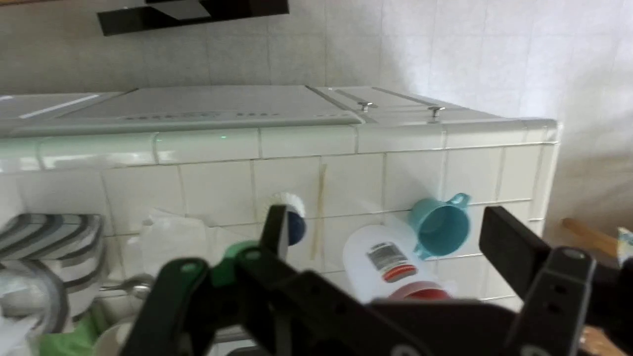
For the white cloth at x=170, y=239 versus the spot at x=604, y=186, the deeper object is the spot at x=604, y=186.
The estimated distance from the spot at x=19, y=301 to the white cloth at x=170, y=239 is 198 millimeters.
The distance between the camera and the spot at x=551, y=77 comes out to 1674 millimeters.
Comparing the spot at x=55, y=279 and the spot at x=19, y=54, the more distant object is the spot at x=19, y=54.
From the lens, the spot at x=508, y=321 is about 89 millimeters away.
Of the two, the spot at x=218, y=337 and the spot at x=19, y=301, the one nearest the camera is the spot at x=19, y=301.
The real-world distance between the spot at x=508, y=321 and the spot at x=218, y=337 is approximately 673 millimeters.
